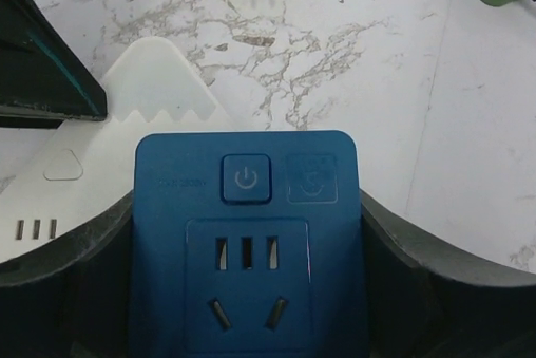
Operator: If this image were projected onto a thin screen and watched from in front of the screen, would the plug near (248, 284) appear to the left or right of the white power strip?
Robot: Right
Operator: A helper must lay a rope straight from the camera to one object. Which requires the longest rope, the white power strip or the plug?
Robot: The white power strip
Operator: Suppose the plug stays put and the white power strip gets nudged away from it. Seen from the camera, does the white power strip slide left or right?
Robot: Left
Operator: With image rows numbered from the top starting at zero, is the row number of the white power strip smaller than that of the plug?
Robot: Yes
